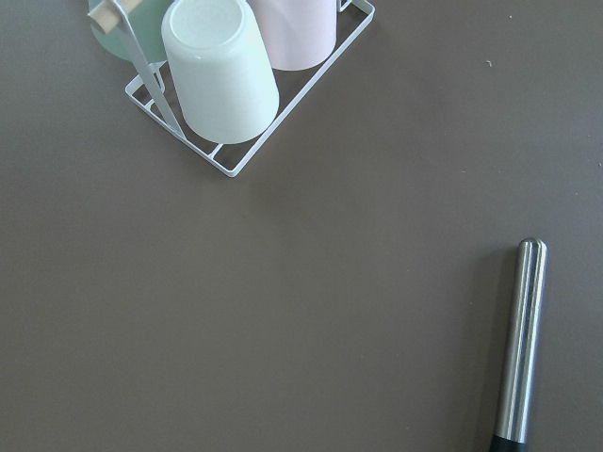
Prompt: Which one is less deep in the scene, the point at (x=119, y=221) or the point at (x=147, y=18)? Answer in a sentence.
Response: The closer one is the point at (x=147, y=18).

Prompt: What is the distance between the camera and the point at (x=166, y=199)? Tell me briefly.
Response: 40.8cm from the camera.

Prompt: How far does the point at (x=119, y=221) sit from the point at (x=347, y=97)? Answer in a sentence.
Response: My estimate is 24.9cm.

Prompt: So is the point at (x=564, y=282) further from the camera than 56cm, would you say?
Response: no

